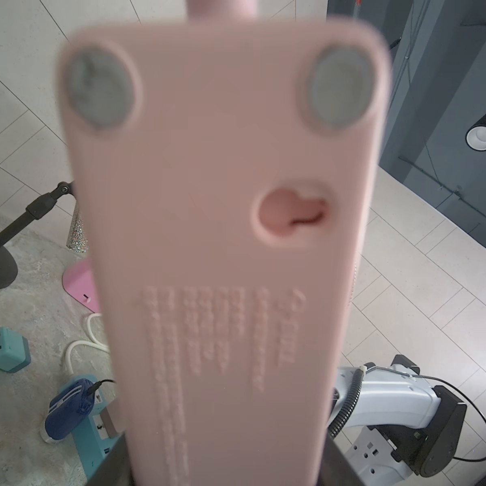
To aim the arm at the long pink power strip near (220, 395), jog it 0.2 cm left and 4.3 cm up.
